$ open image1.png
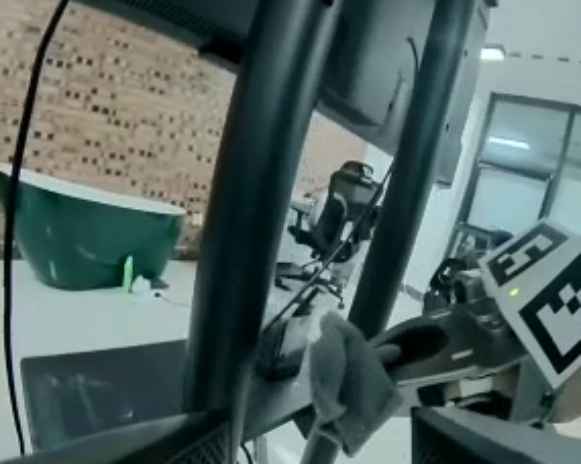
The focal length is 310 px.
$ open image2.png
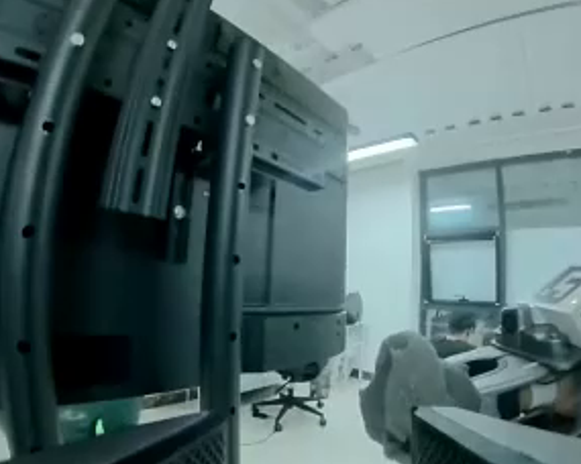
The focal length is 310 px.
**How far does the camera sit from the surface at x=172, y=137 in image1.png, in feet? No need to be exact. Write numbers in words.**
eight feet

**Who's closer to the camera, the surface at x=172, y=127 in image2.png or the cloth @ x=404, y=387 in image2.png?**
the cloth @ x=404, y=387 in image2.png

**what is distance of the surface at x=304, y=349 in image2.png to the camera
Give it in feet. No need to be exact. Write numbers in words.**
two feet

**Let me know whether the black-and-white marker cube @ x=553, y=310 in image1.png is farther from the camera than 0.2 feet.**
yes

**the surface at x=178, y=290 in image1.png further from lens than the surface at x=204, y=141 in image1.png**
no

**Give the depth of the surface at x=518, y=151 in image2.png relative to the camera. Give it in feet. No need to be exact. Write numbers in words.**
ten feet

